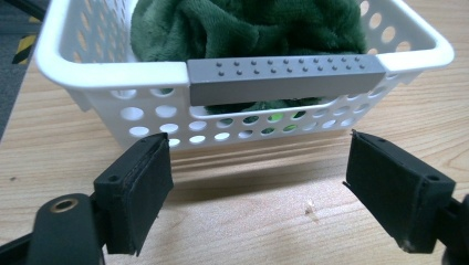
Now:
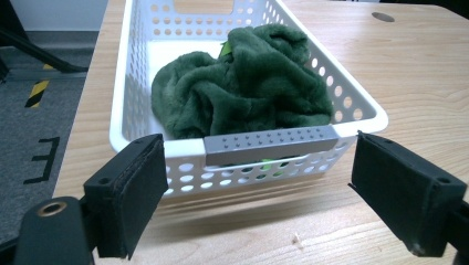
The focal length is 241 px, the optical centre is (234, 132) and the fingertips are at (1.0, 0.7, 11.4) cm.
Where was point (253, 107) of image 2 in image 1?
[261, 38]
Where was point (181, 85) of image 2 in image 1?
[164, 3]
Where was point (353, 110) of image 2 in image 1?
[396, 44]
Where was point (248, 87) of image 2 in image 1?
[254, 9]
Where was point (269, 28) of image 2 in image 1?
out of view
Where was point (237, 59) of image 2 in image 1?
out of view
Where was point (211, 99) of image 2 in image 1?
[204, 22]
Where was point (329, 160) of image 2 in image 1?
[355, 113]
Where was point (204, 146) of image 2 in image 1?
[187, 72]
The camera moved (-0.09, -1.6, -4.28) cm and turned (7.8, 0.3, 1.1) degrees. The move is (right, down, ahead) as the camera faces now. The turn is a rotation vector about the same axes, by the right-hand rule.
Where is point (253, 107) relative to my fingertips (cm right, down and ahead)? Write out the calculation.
Match in image 1: (261, 38)
Lens distortion: small
Without the rotation = (261, 38) rotated by (-7.8, -0.3, -1.1) degrees = (257, 74)
Parallax in y = 74 - 107 = -33 px
Pixels from centre = 74 - 132 = -58 px
Depth = (focal length × move down - pixels from centre × move ahead) / parallax = (241 × (-1.6) - (-58) × (-4.28)) / (-33) = (-385.6 - 248.24) / (-33) = -633.84 / (-33) = 19.2 cm
Right of the camera = (x - centre x) × depth / focal length = (253 - 234) × 19.2 / 241 = 1.5 cm
Down from the camera = (y - centre y) × depth / focal length = (107 - 132) × 19.2 / 241 = -2.0 cm
Offset = (right, down, depth) - fingertips = (1.5, -2.0, 19.2) - (1.0, 0.7, 11.4) = (0.5, -2.7, 7.8) cm
Would closing now pinch that exact spot? no
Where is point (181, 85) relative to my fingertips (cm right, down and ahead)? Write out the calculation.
Match in image 1: (164, 3)
Lens distortion: small
Without the rotation = (164, 3) rotated by (-7.8, -0.3, -1.1) degrees = (165, 44)
Parallax in y = 44 - 85 = -41 px
Pixels from centre = 44 - 132 = -88 px
Depth = (focal length × move down - pixels from centre × move ahead) / parallax = (241 × (-1.6) - (-88) × (-4.28)) / (-41) = (-385.6 - 376.64) / (-41) = -762.24 / (-41) = 18.6 cm
Right of the camera = (x - centre x) × depth / focal length = (181 - 234) × 18.6 / 241 = -4.1 cm
Down from the camera = (y - centre y) × depth / focal length = (85 - 132) × 18.6 / 241 = -3.6 cm
Offset = (right, down, depth) - fingertips = (-4.1, -3.6, 18.6) - (1.0, 0.7, 11.4) = (-5.1, -4.3, 7.2) cm
Would closing now pinch that exact spot? no
